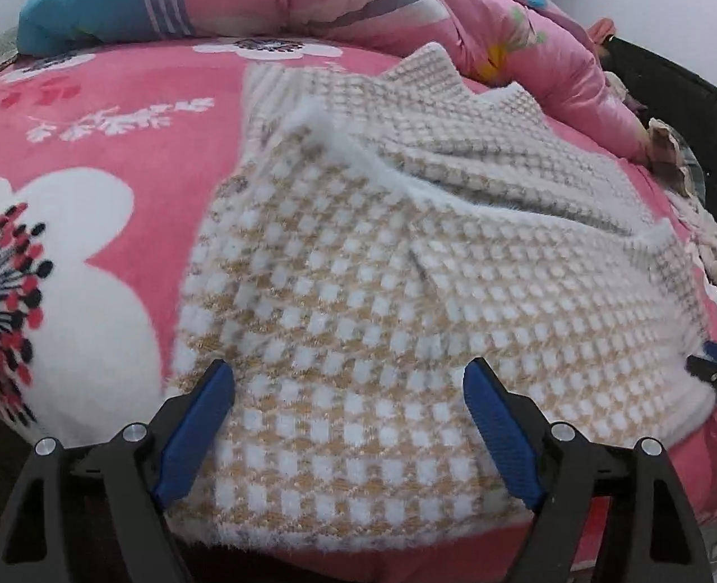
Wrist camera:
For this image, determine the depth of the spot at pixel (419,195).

about 18.1 cm

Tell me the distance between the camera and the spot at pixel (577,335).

about 14.6 cm

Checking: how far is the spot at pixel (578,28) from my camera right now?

about 51.9 cm

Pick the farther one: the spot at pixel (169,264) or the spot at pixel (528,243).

the spot at pixel (528,243)

